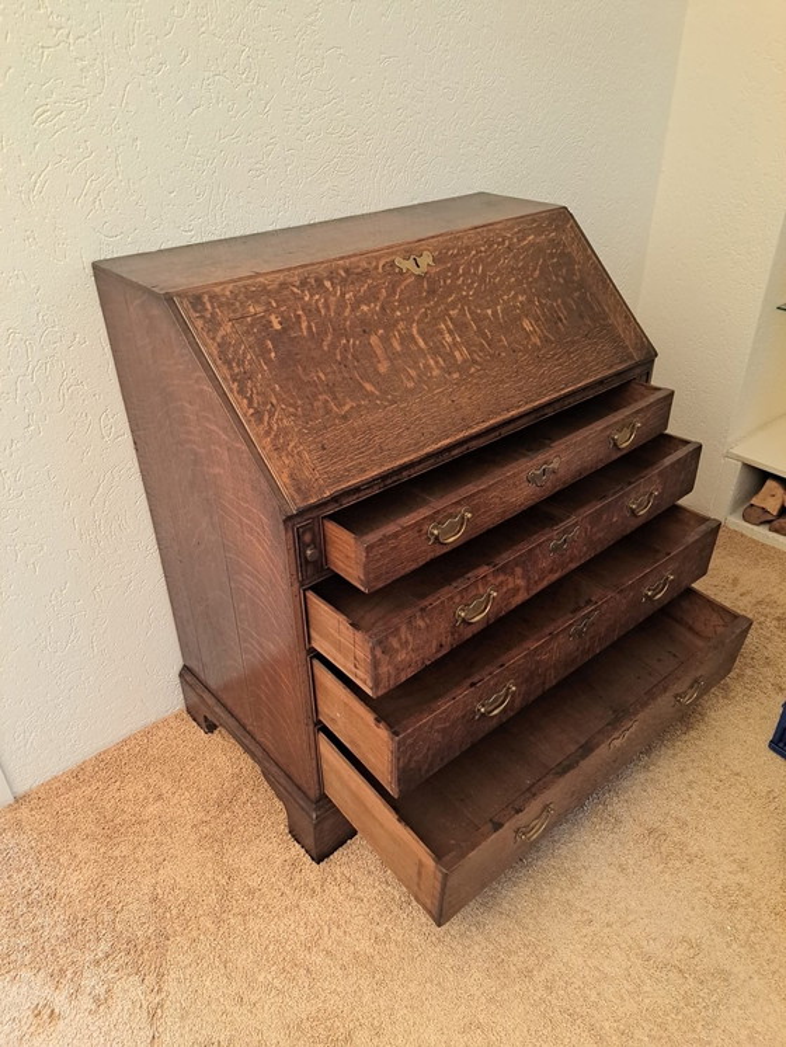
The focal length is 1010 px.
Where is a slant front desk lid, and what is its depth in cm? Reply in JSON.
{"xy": [410, 337], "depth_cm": 183.7}
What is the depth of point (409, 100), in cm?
219.7
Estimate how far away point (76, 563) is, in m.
2.10
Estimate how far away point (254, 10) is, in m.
1.88
